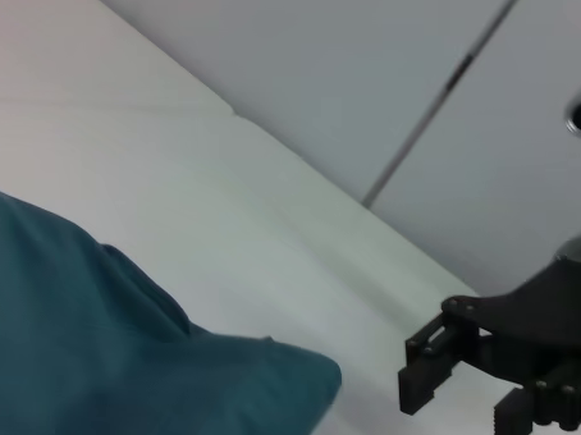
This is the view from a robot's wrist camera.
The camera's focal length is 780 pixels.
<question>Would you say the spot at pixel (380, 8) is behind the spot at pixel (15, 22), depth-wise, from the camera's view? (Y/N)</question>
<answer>Y</answer>
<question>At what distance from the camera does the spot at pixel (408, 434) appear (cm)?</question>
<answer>48.8 cm</answer>
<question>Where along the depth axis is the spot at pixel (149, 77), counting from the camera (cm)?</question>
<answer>82.0 cm</answer>
